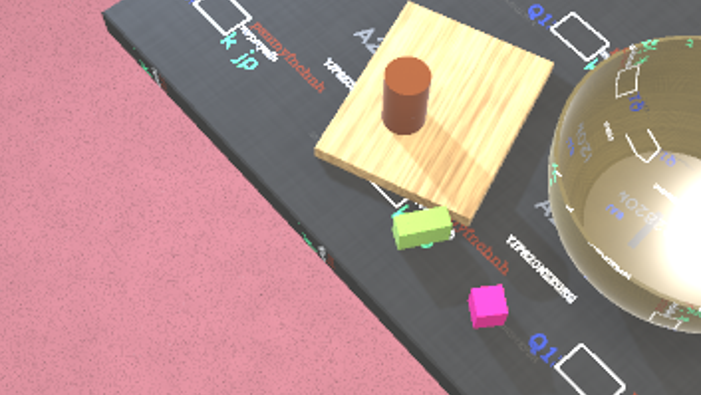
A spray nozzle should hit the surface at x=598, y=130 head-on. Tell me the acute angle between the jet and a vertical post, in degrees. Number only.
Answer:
57
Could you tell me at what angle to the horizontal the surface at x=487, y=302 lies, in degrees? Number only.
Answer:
1
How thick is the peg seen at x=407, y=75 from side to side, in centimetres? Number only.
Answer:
3.7
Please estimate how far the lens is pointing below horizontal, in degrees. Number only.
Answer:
61
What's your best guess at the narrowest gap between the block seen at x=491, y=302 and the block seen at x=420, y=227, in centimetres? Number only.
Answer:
5.5
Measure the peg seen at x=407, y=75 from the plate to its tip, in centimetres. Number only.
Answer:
5.7
